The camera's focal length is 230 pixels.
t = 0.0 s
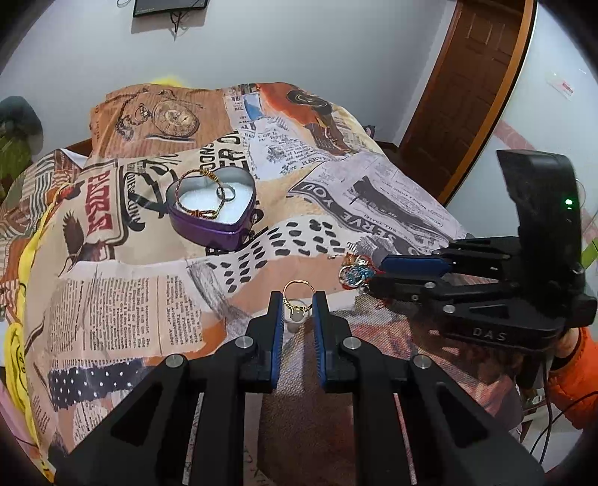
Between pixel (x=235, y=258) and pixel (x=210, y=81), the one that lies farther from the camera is pixel (x=210, y=81).
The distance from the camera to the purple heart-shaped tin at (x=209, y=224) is 20 centimeters.
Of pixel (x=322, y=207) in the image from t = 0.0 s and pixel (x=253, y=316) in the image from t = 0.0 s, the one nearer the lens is pixel (x=253, y=316) in the image from t = 0.0 s.
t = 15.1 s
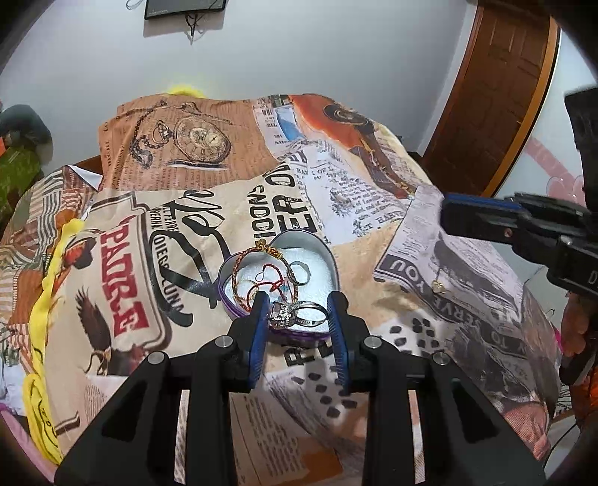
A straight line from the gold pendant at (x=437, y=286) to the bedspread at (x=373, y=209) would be 13 centimeters long.
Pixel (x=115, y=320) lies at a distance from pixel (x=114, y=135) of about 38 centimeters.
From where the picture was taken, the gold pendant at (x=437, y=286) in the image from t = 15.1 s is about 20 centimeters away.
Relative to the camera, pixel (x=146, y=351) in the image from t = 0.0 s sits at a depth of 13 centimeters.
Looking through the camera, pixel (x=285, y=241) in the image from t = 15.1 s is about 21 centimeters away.
